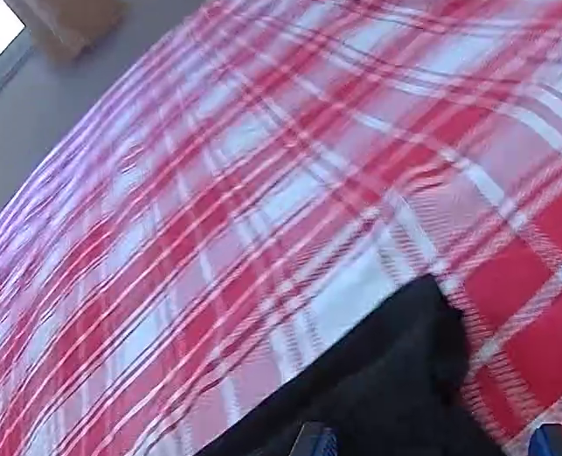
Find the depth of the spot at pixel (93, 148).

Approximately 1.046 meters

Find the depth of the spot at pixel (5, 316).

Approximately 0.777 meters

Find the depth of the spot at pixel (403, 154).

Approximately 0.309 meters

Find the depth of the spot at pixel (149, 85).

Approximately 1.073 meters

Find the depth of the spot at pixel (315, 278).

Approximately 0.284 meters

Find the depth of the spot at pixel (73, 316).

Approximately 0.555 meters

